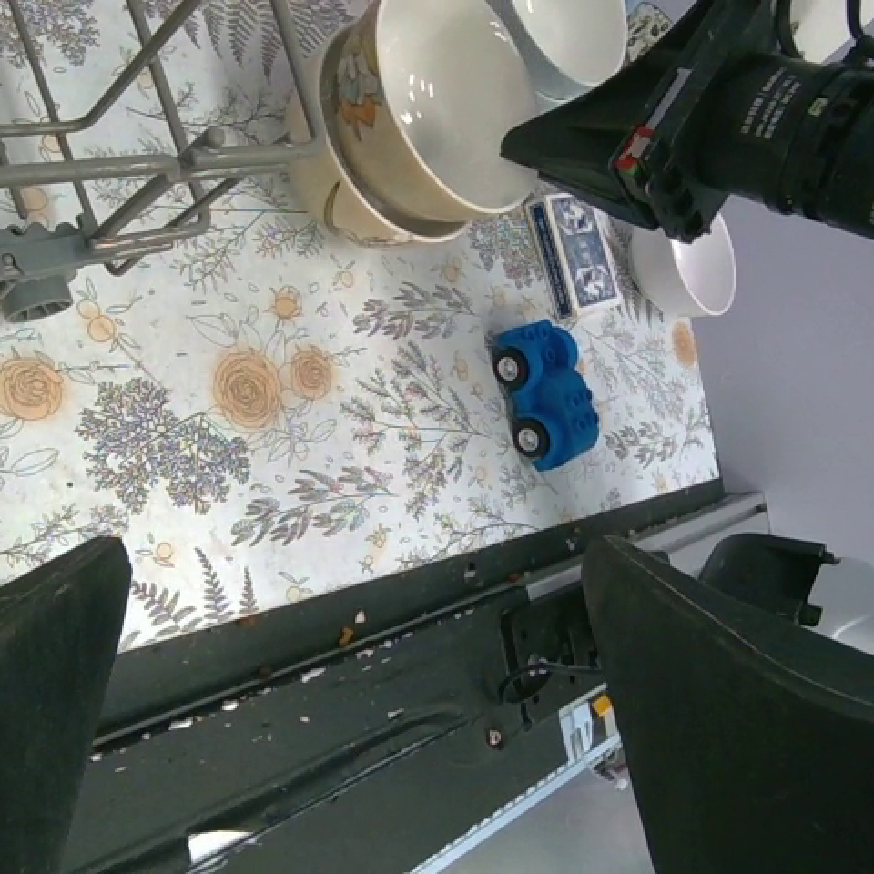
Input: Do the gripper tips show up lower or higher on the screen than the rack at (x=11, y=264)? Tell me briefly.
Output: In the photo, the gripper tips appear lower than the rack at (x=11, y=264).
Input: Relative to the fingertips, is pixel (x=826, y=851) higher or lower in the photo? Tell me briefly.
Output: In the photo, pixel (x=826, y=851) appears lower than the fingertips.
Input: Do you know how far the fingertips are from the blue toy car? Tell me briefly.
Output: The blue toy car is 0.380m away.
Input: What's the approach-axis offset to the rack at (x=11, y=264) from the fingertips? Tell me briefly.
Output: Something like 0.114m.
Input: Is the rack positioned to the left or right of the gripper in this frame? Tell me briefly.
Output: I'm going with left.
